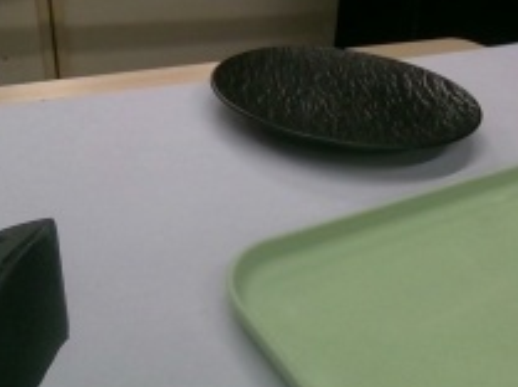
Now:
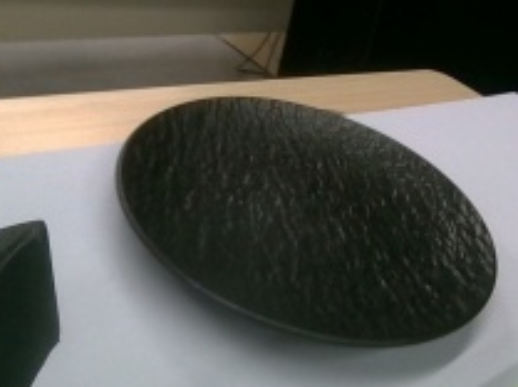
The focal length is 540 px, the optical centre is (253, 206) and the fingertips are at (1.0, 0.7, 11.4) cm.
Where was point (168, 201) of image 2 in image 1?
[246, 98]
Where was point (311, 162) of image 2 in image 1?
[345, 81]
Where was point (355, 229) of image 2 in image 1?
[379, 113]
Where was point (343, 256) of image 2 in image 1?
[369, 125]
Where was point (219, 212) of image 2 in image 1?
[280, 105]
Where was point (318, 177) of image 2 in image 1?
[351, 89]
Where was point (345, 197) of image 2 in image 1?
[371, 98]
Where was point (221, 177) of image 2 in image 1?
[281, 90]
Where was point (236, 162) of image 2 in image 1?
[290, 83]
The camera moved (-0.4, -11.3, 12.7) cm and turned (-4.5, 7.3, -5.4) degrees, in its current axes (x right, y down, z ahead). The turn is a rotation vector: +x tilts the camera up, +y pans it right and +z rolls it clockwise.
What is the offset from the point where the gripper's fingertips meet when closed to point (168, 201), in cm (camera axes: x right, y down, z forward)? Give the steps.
Same point in image 1: (246, 98)
Lens distortion: small
With the camera's turn undone = (246, 98) rotated by (4.5, -7.3, 5.4) degrees = (189, 48)
Disparity in y = 48 - 201 = -153 px
Pixels from centre = 48 - 206 = -158 px
Depth = (focal length · move down - pixels from centre · move ahead) / disparity = (540 · (-11.3) - (-158) · 12.7) / (-153) = (-6102 - (-2006.6)) / (-153) = -4095.4 / (-153) = 26.8 cm
Right of the camera = (x - centre x) · depth / focal length = (168 - 253) · 26.8 / 540 = -4.2 cm
Down from the camera = (y - centre y) · depth / focal length = (201 - 206) · 26.8 / 540 = -0.2 cm
From the fingertips = (right, down, depth) - fingertips = (-4.2, -0.2, 26.8) - (1.0, 0.7, 11.4) = (-5.2, -0.9, 15.4) cm
Between the fingers? no
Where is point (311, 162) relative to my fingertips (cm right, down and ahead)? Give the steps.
Same point in image 1: (345, 81)
Lens distortion: small
With the camera's turn undone = (345, 81) rotated by (4.5, -7.3, 5.4) degrees = (290, 44)
Disparity in y = 44 - 162 = -118 px
Pixels from centre = 44 - 206 = -162 px
Depth = (focal length · move down - pixels from centre · move ahead) / disparity = (540 · (-11.3) - (-162) · 12.7) / (-118) = (-6102 - (-2057.4)) / (-118) = -4044.6 / (-118) = 34.3 cm
Right of the camera = (x - centre x) · depth / focal length = (311 - 253) · 34.3 / 540 = 3.7 cm
Down from the camera = (y - centre y) · depth / focal length = (162 - 206) · 34.3 / 540 = -2.8 cm
From the fingertips = (right, down, depth) - fingertips = (3.7, -2.8, 34.3) - (1.0, 0.7, 11.4) = (2.7, -3.5, 22.9) cm
Between the fingers? no
